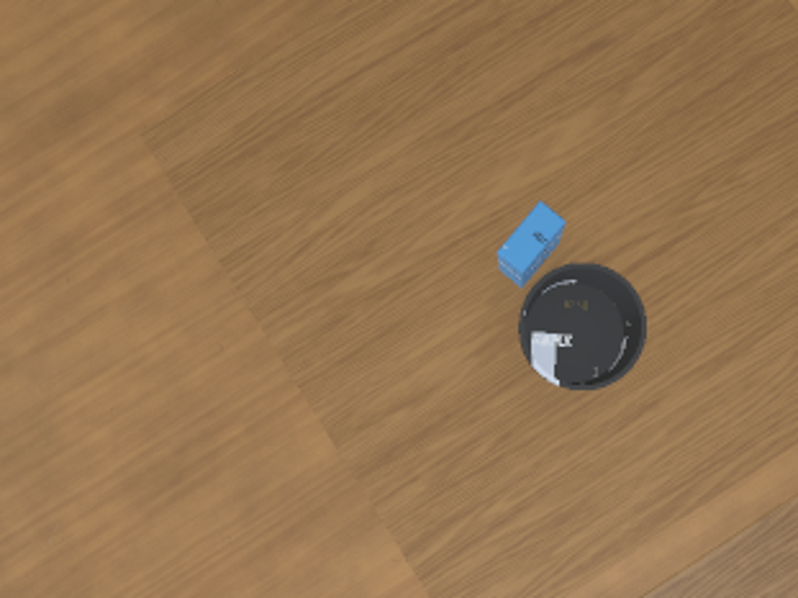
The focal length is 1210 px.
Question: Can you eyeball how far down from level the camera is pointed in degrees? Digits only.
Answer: 83

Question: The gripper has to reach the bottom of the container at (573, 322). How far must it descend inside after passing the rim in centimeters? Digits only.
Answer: 10.6

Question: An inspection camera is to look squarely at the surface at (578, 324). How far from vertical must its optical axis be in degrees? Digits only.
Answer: 0

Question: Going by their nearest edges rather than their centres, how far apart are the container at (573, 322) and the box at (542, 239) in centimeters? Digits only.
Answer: 0.9

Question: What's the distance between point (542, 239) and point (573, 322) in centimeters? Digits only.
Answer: 12.8

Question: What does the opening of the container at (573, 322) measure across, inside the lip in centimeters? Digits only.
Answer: 6.7

